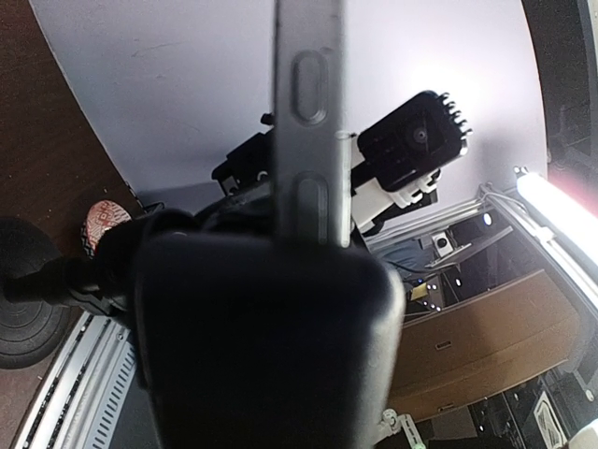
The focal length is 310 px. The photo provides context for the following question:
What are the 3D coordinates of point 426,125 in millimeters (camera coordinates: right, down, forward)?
(56, -50, 135)

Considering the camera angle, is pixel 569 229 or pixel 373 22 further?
pixel 373 22

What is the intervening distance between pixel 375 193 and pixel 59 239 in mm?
466

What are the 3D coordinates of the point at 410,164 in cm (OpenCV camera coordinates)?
(4.9, -3.3, 14.2)

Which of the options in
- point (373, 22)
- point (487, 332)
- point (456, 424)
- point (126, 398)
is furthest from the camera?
point (456, 424)

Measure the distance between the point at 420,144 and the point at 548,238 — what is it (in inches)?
19.23

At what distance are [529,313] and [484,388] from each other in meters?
0.803

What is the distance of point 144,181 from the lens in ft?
2.140

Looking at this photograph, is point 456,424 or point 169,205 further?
point 456,424

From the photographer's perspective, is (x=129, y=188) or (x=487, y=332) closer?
(x=129, y=188)

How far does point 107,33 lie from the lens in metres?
0.468

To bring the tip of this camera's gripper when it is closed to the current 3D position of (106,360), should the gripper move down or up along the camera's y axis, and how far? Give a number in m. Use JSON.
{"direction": "down", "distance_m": 0.141}

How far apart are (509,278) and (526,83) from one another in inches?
145.71

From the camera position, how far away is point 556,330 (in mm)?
2048

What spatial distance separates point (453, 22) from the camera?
478 millimetres

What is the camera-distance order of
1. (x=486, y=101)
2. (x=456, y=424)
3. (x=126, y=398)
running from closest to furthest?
1. (x=126, y=398)
2. (x=486, y=101)
3. (x=456, y=424)

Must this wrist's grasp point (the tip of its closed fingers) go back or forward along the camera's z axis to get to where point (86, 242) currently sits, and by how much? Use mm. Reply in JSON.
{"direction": "forward", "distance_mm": 297}

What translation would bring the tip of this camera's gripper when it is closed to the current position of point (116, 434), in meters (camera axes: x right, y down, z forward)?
(-0.279, 0.239, 0.242)

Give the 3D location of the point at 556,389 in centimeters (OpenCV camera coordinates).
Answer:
(315.1, 197.4, 278.0)

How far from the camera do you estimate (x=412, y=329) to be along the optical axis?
2.732 m

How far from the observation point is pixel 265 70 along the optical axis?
54.2 cm

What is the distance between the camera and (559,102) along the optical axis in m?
1.717

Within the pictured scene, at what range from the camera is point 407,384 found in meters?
2.356

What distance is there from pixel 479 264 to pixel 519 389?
2.085 m

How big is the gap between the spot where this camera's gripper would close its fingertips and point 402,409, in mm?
2881

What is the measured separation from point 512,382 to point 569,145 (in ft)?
7.248

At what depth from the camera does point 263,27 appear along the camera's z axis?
498 millimetres
